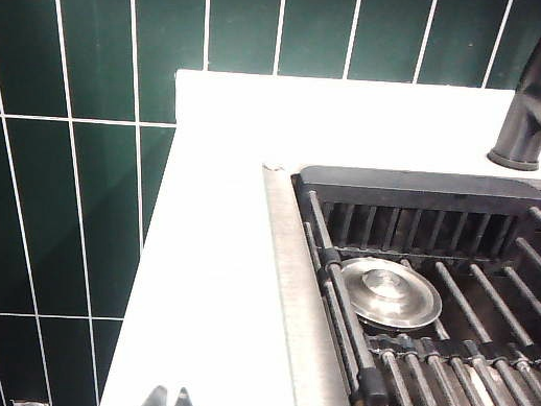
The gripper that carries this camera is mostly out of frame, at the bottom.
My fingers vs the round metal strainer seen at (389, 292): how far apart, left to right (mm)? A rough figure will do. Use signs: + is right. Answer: 140
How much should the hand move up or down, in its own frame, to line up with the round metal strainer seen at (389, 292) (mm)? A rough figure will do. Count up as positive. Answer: -153
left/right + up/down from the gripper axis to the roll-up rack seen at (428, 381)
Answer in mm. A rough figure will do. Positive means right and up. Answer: [150, -176]
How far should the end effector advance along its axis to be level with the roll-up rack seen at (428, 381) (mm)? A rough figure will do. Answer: 164
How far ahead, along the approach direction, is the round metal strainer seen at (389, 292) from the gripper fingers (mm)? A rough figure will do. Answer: 230
